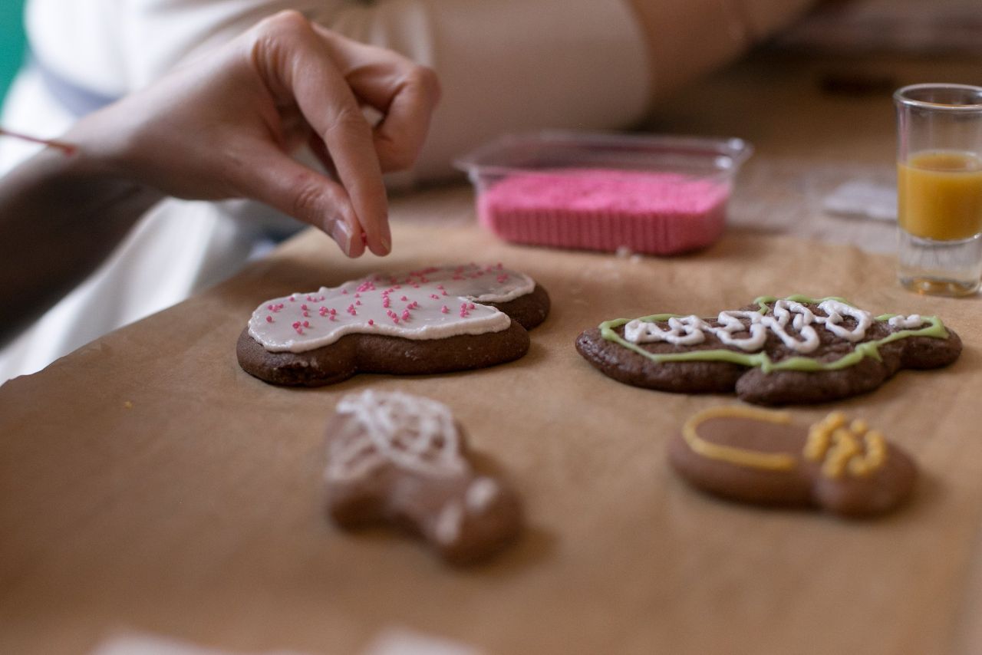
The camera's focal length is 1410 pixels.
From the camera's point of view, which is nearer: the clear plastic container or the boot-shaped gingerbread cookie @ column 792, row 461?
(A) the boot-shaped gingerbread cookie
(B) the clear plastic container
(A)
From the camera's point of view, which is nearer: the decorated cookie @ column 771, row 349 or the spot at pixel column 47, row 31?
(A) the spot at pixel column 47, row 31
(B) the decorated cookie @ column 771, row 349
(B)
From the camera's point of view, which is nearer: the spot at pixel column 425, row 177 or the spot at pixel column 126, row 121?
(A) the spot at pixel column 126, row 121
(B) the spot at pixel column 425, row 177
(A)
